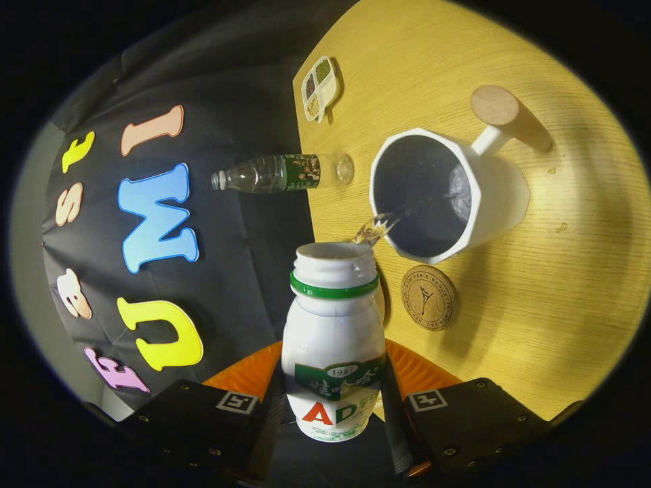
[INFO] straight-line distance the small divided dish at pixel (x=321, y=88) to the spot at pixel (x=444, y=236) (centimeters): 43.2
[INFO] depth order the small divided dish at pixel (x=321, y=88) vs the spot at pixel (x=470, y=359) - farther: small divided dish at pixel (x=321, y=88)
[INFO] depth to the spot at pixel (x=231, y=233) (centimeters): 61.1
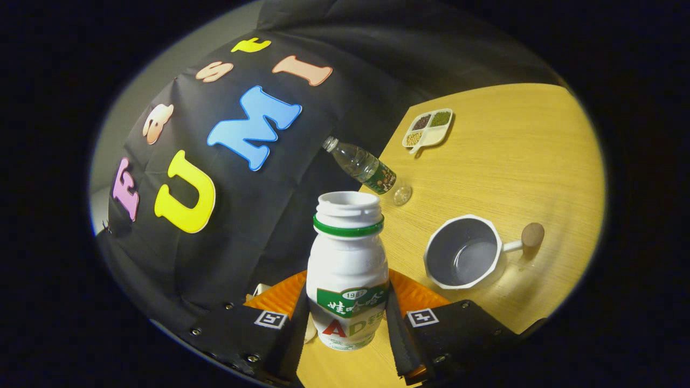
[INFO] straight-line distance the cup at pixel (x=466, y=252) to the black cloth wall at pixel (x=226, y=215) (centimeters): 68.9
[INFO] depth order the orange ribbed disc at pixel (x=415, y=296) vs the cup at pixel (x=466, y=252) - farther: cup
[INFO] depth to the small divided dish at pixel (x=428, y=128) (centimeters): 43.6
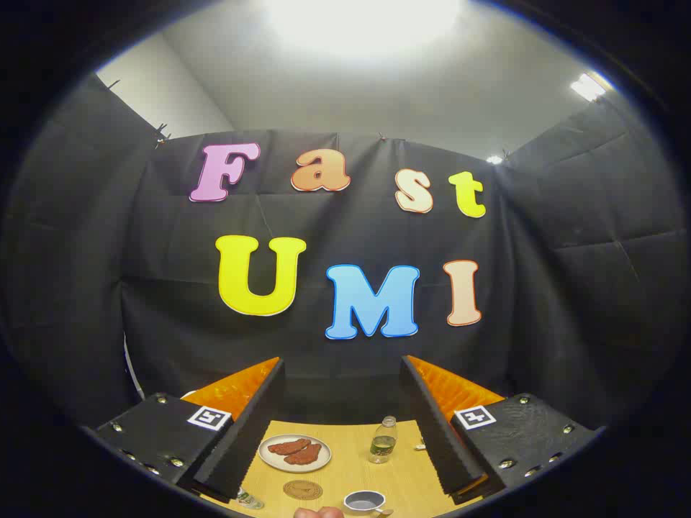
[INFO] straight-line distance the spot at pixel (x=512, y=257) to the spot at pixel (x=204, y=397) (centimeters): 120.9
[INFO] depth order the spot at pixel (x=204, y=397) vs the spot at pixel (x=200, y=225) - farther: spot at pixel (x=200, y=225)
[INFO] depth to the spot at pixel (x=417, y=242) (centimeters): 88.4
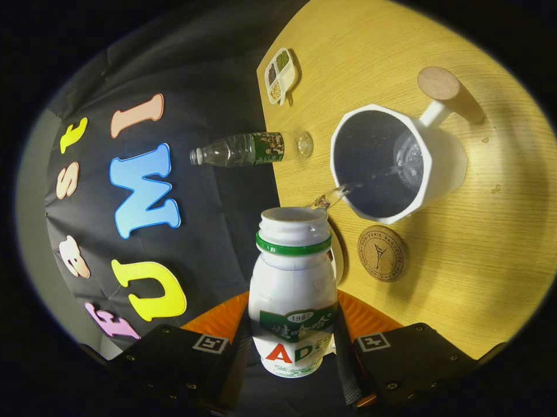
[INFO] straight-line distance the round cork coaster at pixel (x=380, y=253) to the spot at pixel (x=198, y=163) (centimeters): 30.4
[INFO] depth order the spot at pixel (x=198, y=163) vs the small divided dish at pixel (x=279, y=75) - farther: small divided dish at pixel (x=279, y=75)
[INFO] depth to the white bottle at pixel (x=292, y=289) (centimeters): 9.0
